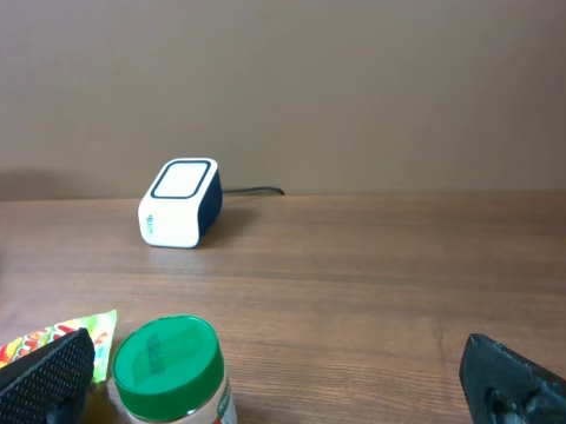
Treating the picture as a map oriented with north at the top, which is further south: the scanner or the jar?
The jar.
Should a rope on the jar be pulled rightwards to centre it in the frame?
Yes.
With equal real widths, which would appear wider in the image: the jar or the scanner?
The jar.
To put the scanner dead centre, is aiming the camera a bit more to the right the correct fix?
No.
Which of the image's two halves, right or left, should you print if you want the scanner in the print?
Left.
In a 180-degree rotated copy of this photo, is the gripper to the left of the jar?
Yes.
